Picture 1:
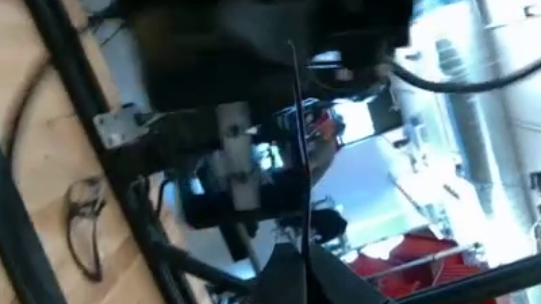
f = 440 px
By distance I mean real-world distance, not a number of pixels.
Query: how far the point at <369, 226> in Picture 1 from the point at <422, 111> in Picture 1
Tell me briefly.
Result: Close to 132.3 cm.
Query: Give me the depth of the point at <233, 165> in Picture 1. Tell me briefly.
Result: About 18.4 cm.
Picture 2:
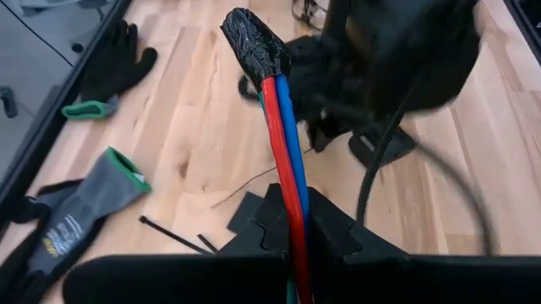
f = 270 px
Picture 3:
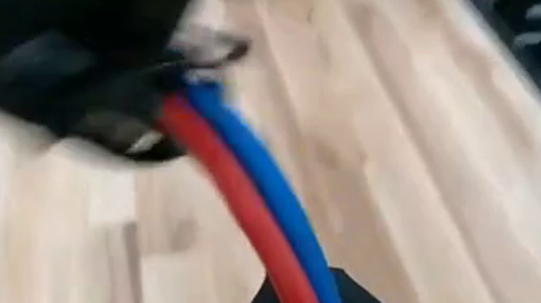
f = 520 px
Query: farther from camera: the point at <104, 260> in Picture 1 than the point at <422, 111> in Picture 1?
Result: No.
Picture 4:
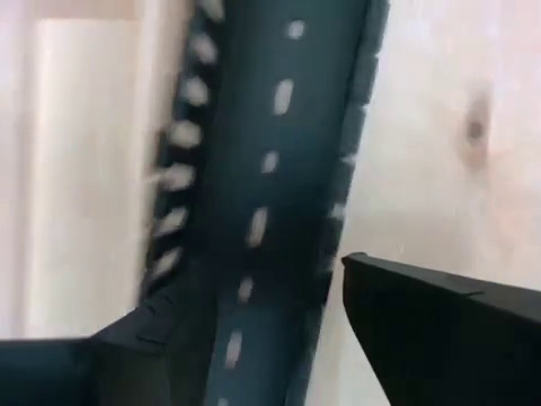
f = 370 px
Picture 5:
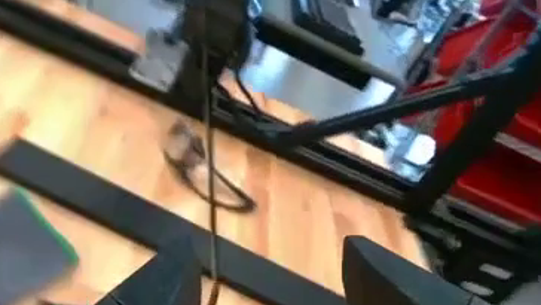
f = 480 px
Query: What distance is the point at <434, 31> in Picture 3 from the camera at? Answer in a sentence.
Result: The point at <434, 31> in Picture 3 sits about 54.1 cm away.
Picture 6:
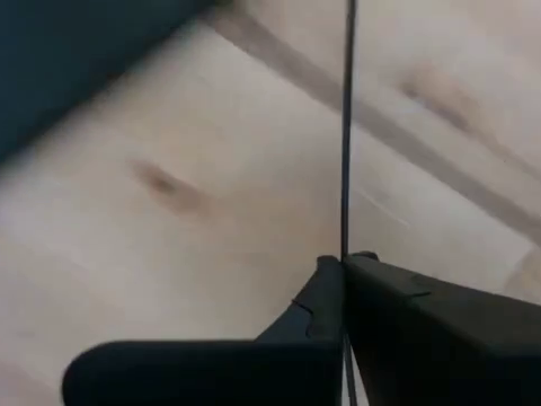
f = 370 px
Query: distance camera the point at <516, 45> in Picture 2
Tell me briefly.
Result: Estimated at 41.8 cm.
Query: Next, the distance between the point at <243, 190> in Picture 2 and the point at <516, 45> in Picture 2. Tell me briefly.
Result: Best guess: 47.0 cm.
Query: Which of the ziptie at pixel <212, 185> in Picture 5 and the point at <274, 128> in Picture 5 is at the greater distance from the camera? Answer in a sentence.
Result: The point at <274, 128> in Picture 5 is the more distant one.
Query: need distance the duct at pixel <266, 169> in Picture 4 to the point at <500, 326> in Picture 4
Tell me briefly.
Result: 9.5 cm
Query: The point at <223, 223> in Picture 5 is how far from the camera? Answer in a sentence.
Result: It's roughly 50.6 cm from the lens.
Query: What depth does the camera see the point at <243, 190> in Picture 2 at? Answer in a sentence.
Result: Its depth is about 34.4 cm.
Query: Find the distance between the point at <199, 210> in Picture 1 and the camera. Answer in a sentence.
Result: I'd say 19.5 cm.
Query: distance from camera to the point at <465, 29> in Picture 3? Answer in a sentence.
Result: That's 54.7 cm.
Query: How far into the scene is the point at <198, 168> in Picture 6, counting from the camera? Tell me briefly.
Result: About 12.4 cm.
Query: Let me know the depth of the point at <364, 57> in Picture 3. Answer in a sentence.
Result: I'd say 50.2 cm.
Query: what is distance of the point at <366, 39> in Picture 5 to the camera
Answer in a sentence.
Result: Its depth is about 115.9 cm.
